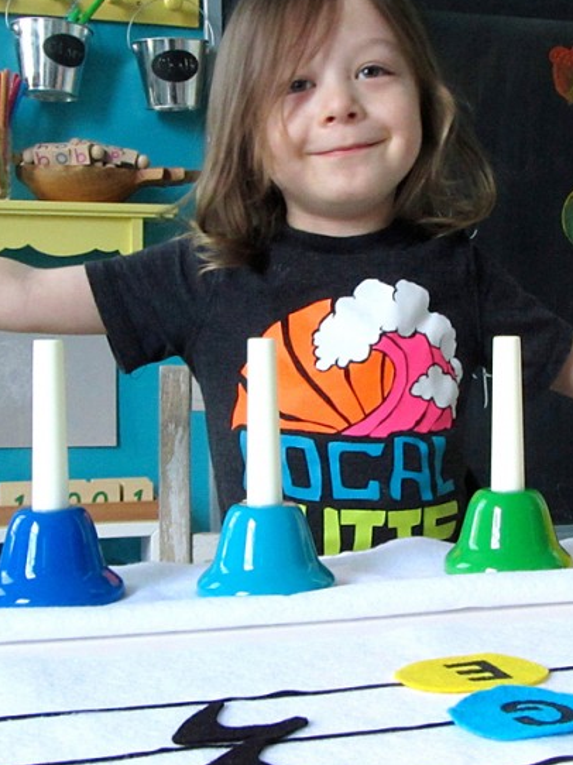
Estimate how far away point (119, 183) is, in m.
1.67
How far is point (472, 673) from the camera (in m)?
0.39
